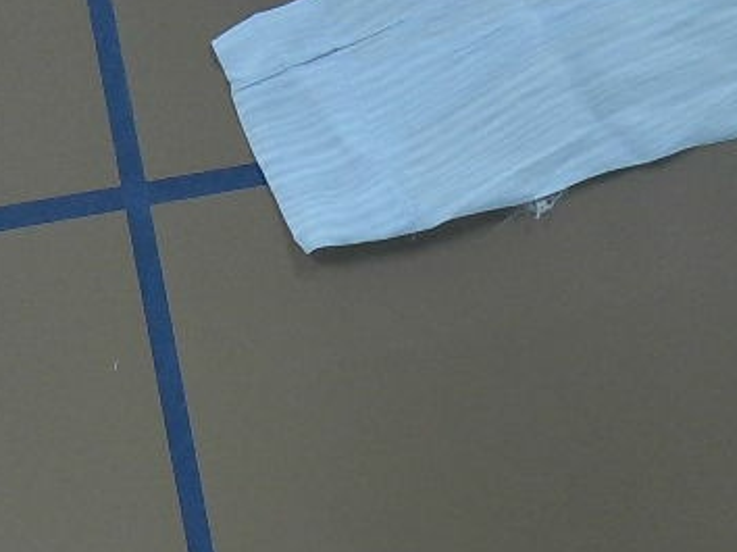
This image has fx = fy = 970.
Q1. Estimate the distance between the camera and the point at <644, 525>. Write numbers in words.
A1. Thirty-nine centimetres.

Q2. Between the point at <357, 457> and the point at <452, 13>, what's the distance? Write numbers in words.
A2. Nineteen centimetres.

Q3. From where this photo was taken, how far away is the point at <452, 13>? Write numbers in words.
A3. Forty-two centimetres.

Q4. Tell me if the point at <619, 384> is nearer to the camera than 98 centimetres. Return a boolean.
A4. True

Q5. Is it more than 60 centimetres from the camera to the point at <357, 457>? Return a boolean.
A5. False

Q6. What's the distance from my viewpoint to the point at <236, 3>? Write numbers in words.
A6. Forty-one centimetres.

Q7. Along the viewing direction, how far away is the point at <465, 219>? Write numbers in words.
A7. Forty-one centimetres.

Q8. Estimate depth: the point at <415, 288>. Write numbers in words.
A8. Forty centimetres.

